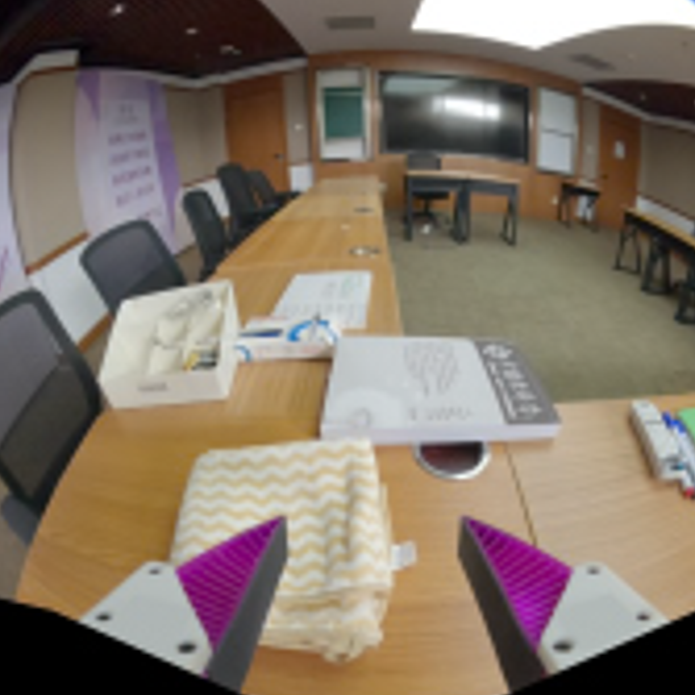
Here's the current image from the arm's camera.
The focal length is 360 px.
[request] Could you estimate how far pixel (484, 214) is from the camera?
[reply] around 5.15 metres
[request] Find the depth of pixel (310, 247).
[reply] around 1.09 metres
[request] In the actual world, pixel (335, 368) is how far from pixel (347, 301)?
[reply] around 0.25 metres
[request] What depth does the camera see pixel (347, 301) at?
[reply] around 0.71 metres
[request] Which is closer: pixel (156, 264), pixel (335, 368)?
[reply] pixel (335, 368)
